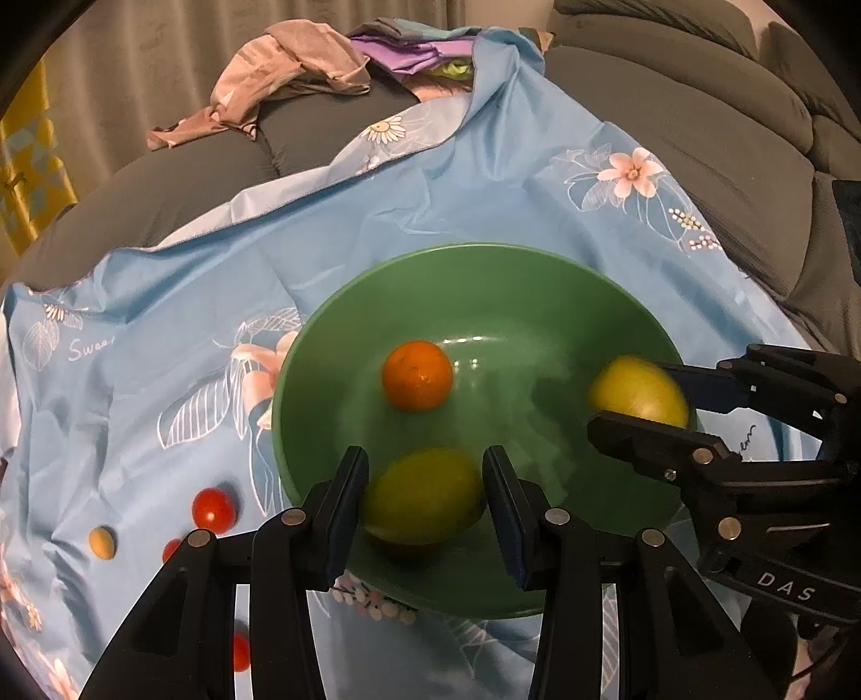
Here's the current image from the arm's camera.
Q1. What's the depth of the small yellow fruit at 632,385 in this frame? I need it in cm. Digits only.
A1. 10.6

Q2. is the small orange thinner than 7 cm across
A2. Yep

